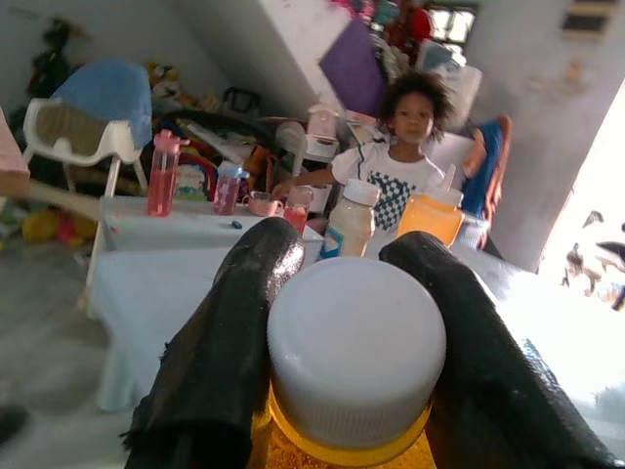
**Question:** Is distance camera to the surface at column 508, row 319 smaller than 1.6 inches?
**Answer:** no

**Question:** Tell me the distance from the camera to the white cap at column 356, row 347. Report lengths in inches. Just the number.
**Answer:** 2.4

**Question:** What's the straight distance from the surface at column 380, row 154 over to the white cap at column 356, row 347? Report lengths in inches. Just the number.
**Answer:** 48.1

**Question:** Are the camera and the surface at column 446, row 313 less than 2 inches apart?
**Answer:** no

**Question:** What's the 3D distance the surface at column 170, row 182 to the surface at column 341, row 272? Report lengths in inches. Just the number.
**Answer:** 48.2

